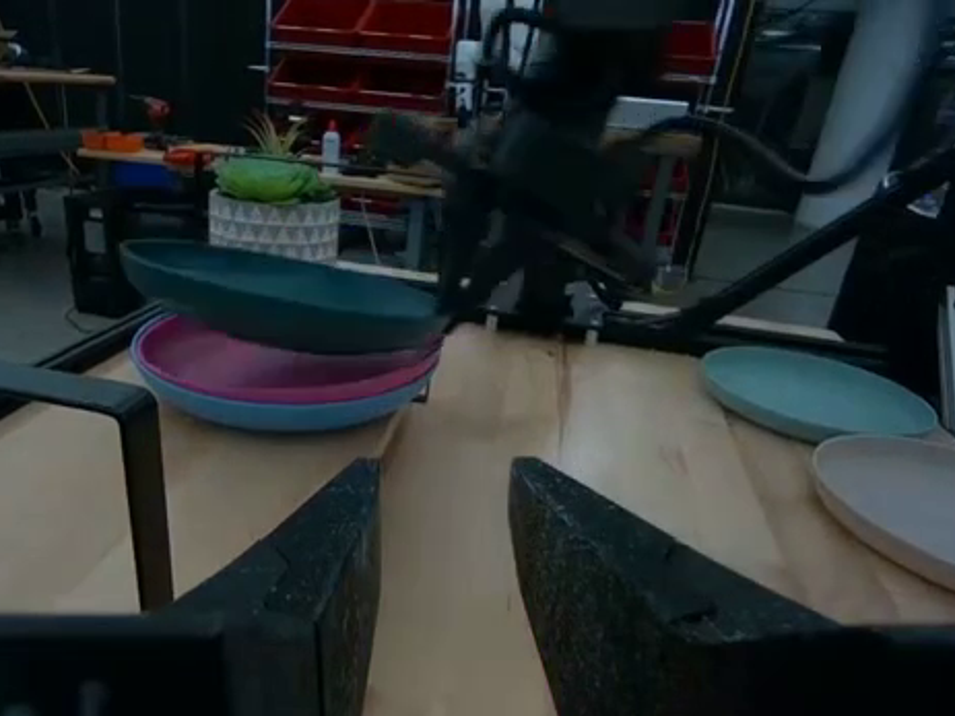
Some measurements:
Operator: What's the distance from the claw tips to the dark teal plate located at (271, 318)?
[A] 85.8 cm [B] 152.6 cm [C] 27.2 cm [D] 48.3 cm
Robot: [C]
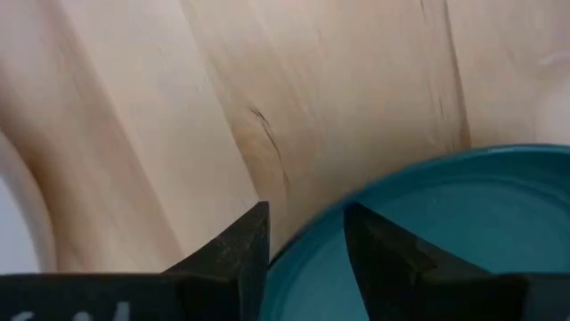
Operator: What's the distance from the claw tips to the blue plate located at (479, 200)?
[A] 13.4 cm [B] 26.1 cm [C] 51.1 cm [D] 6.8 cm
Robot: [D]
